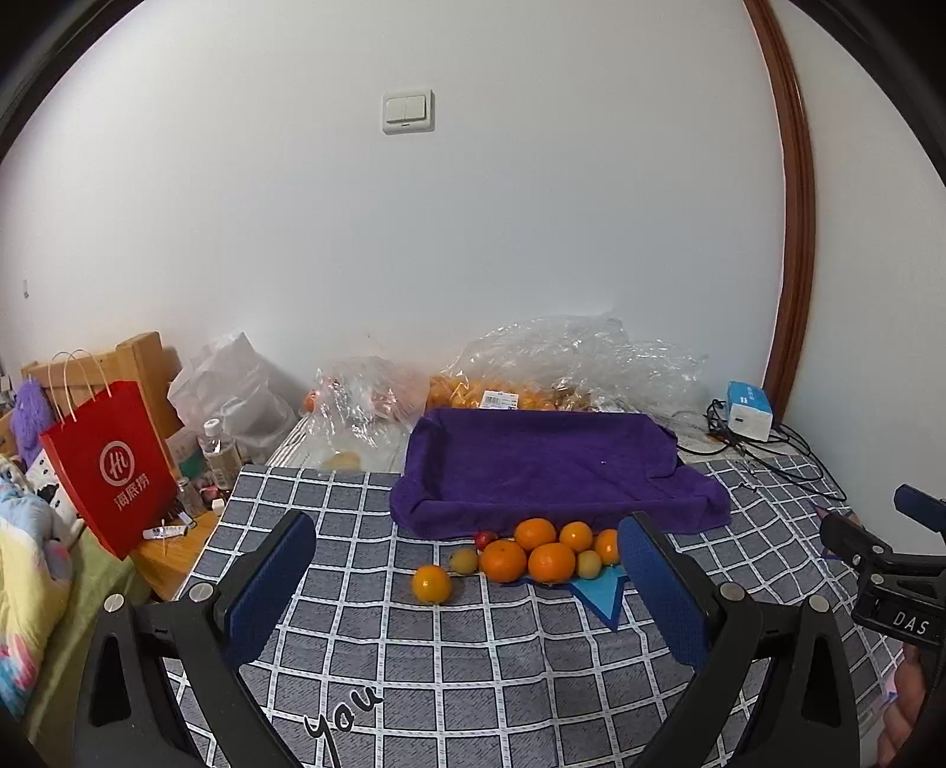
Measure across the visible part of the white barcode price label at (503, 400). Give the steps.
True size ~ 5.6 cm
Endpoints: (481, 399), (517, 402)
Size in pixels = sqrt((517 - 481)**2 + (402 - 399)**2) = 36 px
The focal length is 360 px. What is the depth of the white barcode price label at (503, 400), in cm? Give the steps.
Distance = focal length * true size / size in pixels = 360 * 5.6 / 36 = 56.0 cm
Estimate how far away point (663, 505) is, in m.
0.34
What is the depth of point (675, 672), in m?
0.20
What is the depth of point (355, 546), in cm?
33.1
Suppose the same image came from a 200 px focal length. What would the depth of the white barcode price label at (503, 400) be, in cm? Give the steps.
Distance = focal length * true size / size in pixels = 200 * 5.6 / 36 = 31.1 cm
